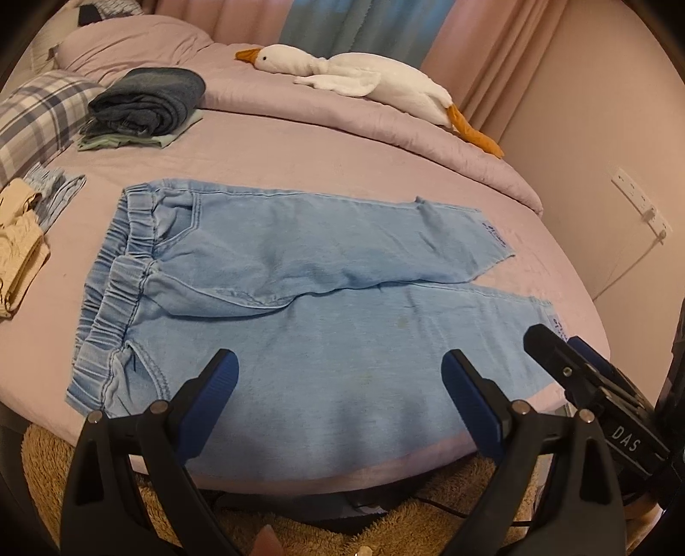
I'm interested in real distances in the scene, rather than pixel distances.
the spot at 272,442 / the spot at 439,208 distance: 46.0 cm
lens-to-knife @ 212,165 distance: not in frame
